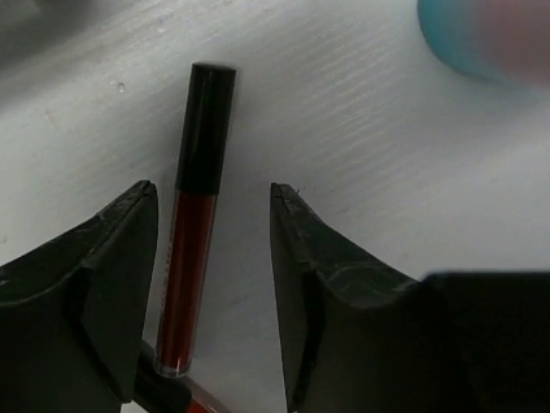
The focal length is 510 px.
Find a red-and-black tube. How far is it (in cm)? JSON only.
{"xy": [209, 87], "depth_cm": 15.0}
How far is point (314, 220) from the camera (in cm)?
11.2
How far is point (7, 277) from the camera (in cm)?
8.0
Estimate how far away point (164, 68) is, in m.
0.158
